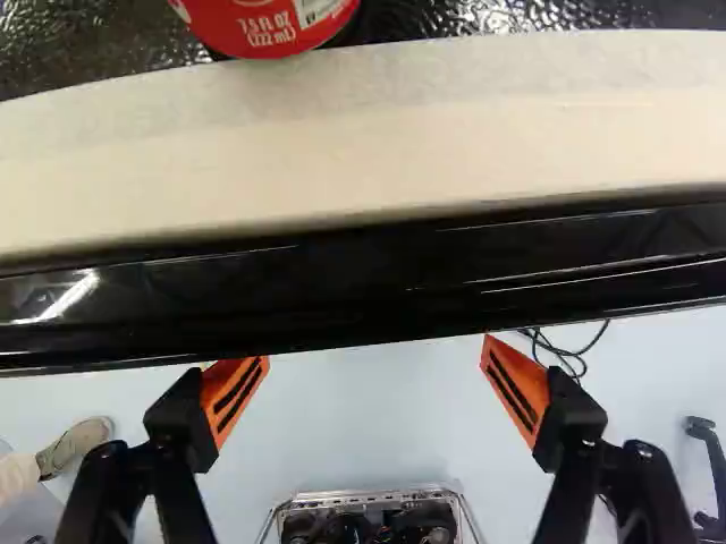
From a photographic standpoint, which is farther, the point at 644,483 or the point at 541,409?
the point at 541,409

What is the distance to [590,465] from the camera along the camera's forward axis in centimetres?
9.5

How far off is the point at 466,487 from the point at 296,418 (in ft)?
1.928

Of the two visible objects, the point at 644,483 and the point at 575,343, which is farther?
the point at 575,343

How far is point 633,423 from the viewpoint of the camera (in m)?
0.870

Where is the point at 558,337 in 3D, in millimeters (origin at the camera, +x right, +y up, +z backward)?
(602, -172, -883)

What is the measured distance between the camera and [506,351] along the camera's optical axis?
0.154 m

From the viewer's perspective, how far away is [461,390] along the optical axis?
0.875 metres

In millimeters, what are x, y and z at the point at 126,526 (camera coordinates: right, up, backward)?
(-89, -86, -92)

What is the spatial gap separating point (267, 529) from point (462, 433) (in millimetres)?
606

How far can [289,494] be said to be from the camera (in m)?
0.849

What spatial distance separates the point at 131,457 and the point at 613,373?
3.914ft

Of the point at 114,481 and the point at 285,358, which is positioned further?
the point at 285,358

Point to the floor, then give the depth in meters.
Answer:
(363,408), 0.871 meters

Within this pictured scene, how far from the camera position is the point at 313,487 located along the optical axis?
85.7cm

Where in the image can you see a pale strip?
(363,143)

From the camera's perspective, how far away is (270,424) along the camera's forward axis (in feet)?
2.848

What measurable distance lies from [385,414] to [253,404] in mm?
426

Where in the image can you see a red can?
[273,26]

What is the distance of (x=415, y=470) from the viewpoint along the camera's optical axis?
86.0 cm
